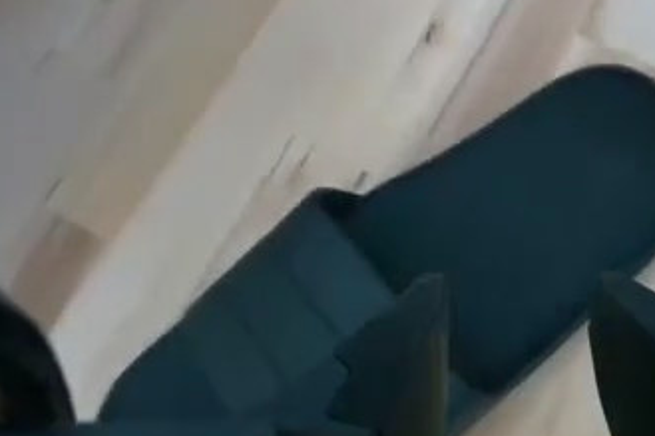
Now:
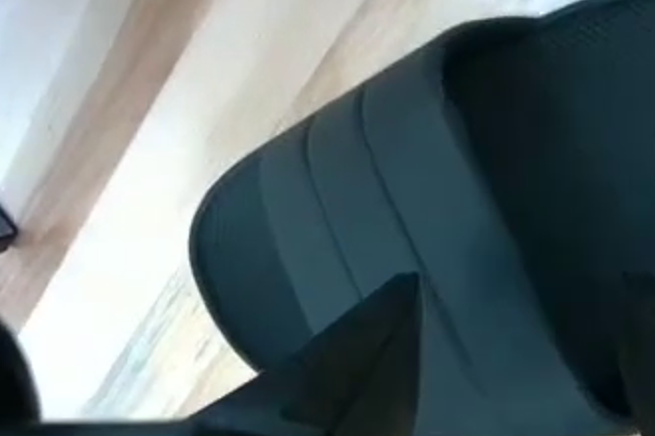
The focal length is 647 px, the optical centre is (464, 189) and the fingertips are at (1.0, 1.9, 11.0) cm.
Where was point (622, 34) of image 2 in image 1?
[413, 193]
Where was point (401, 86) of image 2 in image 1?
[308, 225]
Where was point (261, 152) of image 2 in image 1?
[181, 323]
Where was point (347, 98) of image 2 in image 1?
[261, 246]
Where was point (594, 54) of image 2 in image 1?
[401, 205]
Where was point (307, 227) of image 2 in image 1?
[236, 349]
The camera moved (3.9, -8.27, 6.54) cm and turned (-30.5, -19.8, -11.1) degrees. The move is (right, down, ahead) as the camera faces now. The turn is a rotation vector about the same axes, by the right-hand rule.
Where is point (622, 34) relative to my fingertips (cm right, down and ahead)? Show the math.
In image 1: (413, 193)
Lens distortion: small
Corrected for the turn = (413, 193) rotated by (30.5, 19.8, 11.1) degrees = (695, -183)
Disparity in y = -183 − 34 = -217 px
Pixels from centre = -183 − 189 = -372 px
Depth = (focal length × move down − pixels from centre × move ahead) / disparity = (647 × (-8.27) − (-372) × 6.54) / (-217) = (-5350.69 − (-2432.88)) / (-217) = -2917.81 / (-217) = 13.4 cm
Right of the camera = (x − centre x) × depth / focal length = (622 − 464) × 13.4 / 647 = 3.3 cm
Down from the camera = (y − centre y) × depth / focal length = (34 − 189) × 13.4 / 647 = -3.2 cm
From the fingertips = (right, down, depth) − fingertips = (3.3, -3.2, 13.4) − (1.0, 1.9, 11.0) = (2.3, -5.1, 2.4) cm
If I closed now, would that point be between the fingertips? no
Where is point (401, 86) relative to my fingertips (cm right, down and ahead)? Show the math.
In image 1: (308, 225)
Lens distortion: small
Corrected for the turn = (308, 225) rotated by (30.5, 19.8, 11.1) degrees = (566, -156)
Disparity in y = -156 − 86 = -242 px
Pixels from centre = -156 − 189 = -345 px
Depth = (focal length × move down − pixels from centre × move ahead) / disparity = (647 × (-8.27) − (-345) × 6.54) / (-242) = (-5350.69 − (-2256.3)) / (-242) = -3094.39 / (-242) = 12.8 cm
Right of the camera = (x − centre x) × depth / focal length = (401 − 464) × 12.8 / 647 = -1.2 cm
Down from the camera = (y − centre y) × depth / focal length = (86 − 189) × 12.8 / 647 = -2.0 cm
From the fingertips = (right, down, depth) − fingertips = (-1.2, -2.0, 12.8) − (1.0, 1.9, 11.0) = (-2.2, -3.9, 1.8) cm
If I closed now, would that point be between the fingertips? no
